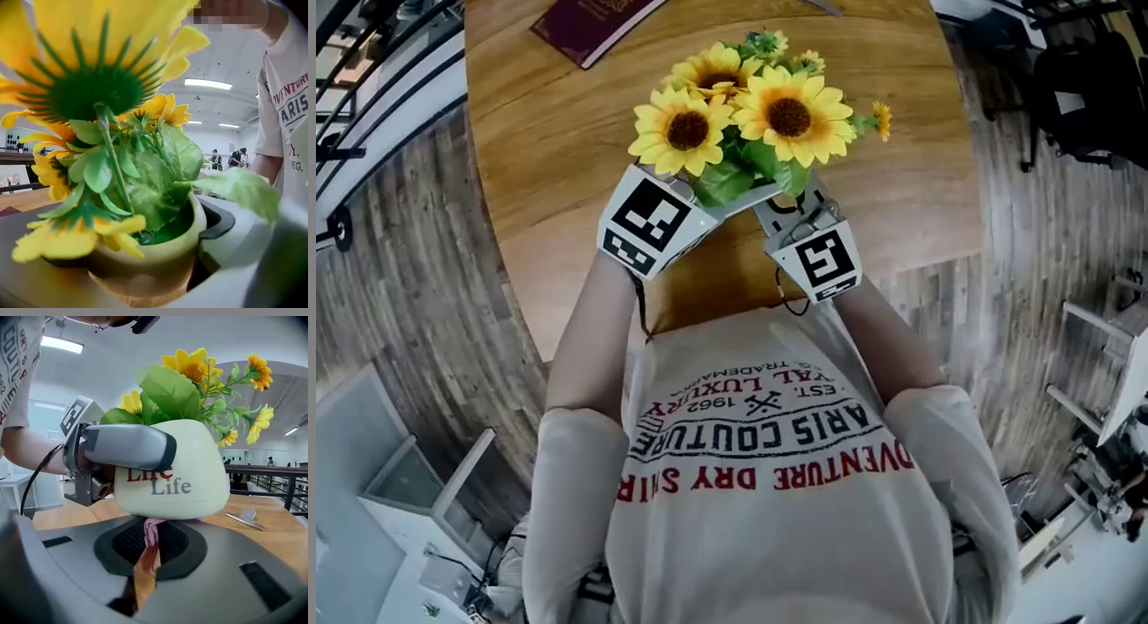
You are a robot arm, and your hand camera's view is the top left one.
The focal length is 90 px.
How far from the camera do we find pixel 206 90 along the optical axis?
245.7cm

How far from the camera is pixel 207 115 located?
3.817 m

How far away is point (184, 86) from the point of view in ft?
8.352

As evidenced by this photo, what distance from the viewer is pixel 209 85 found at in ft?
5.599

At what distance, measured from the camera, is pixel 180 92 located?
2.817 metres
